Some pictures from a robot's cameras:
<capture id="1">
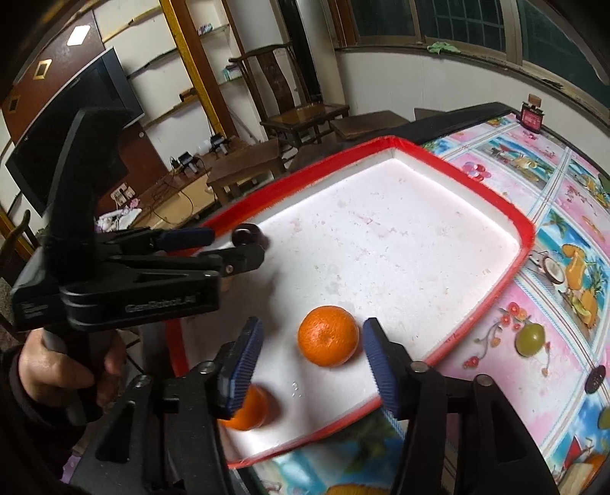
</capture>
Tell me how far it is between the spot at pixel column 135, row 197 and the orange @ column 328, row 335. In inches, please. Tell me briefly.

Roughly 83.7 inches.

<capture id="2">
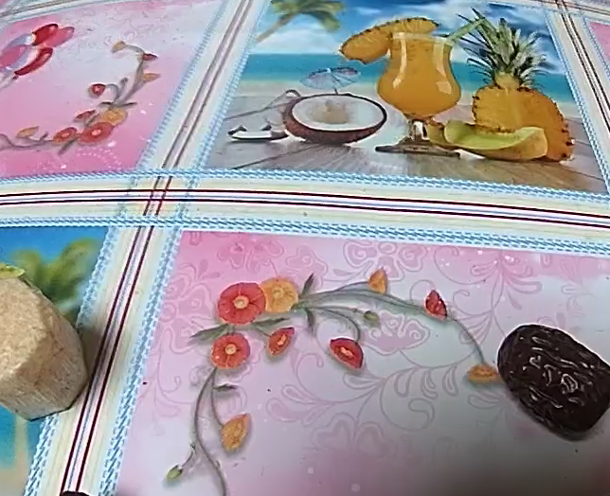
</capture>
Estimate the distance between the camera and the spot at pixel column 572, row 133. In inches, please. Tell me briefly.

Looks like 7.2 inches.

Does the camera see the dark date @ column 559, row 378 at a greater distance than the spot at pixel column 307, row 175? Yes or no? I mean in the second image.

No

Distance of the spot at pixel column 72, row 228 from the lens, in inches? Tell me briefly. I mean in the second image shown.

6.6 inches from the camera.

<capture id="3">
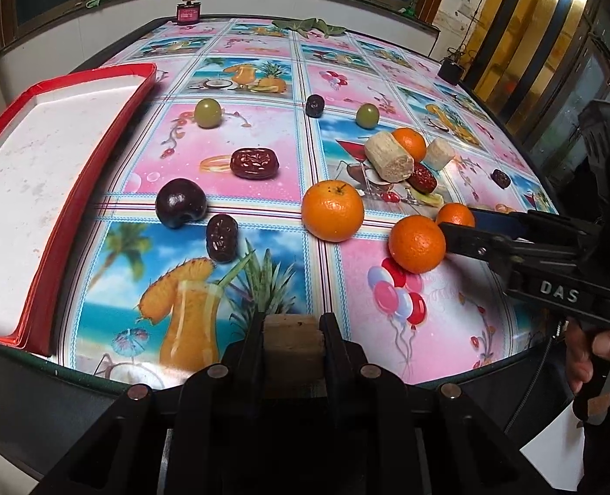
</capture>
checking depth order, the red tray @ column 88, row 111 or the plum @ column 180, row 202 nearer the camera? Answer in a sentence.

The plum is closer.

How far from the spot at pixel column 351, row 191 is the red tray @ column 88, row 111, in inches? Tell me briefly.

11.3 inches or so.

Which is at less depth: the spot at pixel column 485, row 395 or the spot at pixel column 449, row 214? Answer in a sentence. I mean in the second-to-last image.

The spot at pixel column 485, row 395 is closer.

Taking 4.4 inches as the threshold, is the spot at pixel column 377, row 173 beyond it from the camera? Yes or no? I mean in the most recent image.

Yes

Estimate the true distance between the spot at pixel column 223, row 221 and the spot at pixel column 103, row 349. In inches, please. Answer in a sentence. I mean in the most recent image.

That's roughly 3.7 inches.

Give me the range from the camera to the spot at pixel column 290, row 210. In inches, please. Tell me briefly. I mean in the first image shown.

9.5 inches or so.

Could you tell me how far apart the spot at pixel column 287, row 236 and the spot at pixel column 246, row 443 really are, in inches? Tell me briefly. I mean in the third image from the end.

7.1 inches

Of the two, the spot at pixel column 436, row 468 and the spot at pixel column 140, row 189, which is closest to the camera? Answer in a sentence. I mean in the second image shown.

That's the spot at pixel column 436, row 468.

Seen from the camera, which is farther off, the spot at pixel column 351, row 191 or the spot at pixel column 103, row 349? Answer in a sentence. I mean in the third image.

The spot at pixel column 351, row 191 is farther.

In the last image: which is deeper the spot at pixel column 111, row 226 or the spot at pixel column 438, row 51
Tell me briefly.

The spot at pixel column 438, row 51, I'd say.

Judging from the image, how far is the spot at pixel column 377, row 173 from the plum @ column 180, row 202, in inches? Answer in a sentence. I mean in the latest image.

They're about 6.1 inches apart.

